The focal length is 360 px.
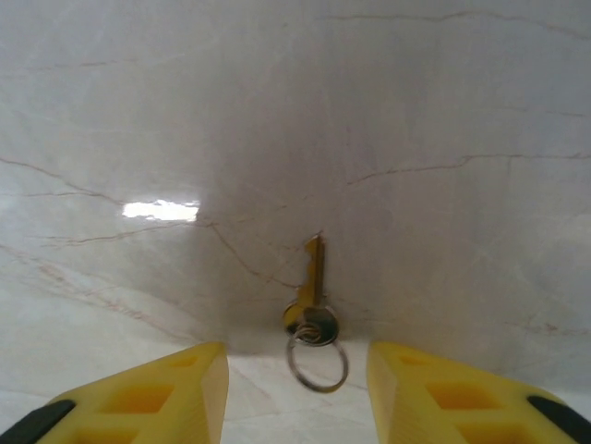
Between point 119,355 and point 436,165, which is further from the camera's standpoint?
point 119,355

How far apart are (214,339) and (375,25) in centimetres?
8.0

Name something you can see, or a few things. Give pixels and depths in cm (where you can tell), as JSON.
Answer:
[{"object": "key", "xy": [311, 294], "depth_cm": 8.3}, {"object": "wire ring", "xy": [316, 363]}]

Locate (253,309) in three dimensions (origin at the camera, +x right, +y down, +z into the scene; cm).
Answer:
(-0.9, 2.1, 8.8)

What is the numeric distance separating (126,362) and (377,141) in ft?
0.302

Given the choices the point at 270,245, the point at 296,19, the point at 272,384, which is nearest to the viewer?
the point at 296,19

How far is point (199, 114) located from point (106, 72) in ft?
0.062

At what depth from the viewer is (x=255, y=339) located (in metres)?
0.093

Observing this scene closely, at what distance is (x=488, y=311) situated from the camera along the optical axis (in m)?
0.079

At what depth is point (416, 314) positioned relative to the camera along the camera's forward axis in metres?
0.082

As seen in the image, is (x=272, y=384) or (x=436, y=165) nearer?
(x=436, y=165)

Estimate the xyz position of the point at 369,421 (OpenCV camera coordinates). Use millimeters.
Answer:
(22, 56, 101)

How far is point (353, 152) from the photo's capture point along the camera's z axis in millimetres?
67

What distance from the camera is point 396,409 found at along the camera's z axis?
0.226 ft

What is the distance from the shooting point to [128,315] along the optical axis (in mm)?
96

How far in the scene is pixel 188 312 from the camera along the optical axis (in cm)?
9.2

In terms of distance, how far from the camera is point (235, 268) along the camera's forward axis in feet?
0.274

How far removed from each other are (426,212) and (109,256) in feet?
0.239
